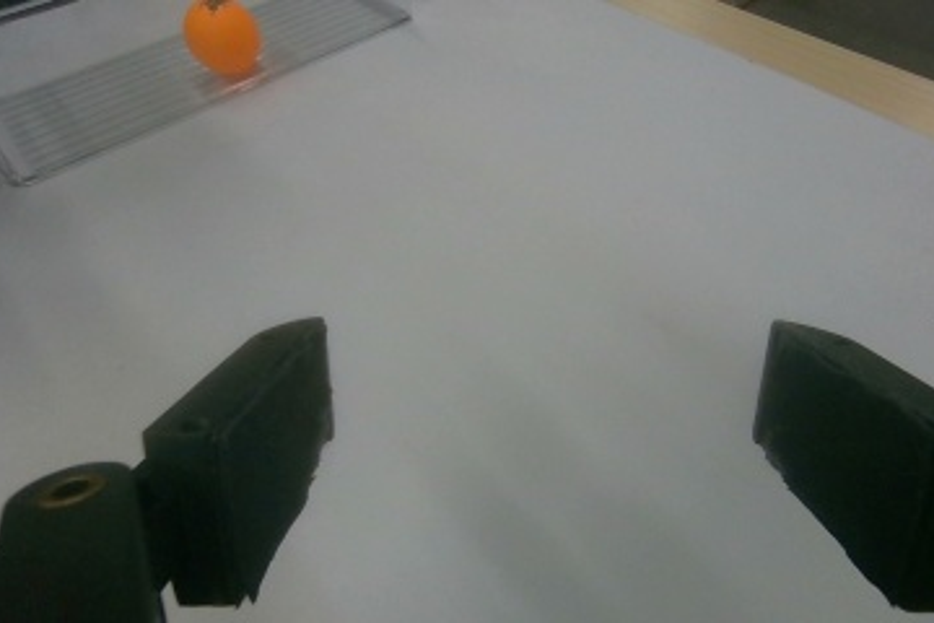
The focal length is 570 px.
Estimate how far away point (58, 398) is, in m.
0.209
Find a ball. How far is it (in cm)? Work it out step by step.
Position in the image: (221, 35)
Edges: (185, 41), (260, 41)
Apparent size = 260 - 185 = 75 px
Actual size ≈ 3.9 cm
Depth = focal length * actual size / apparent size = 570 * 3.9 / 75 = 29.6 cm
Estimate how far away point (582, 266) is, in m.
0.242
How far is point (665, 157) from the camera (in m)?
0.285
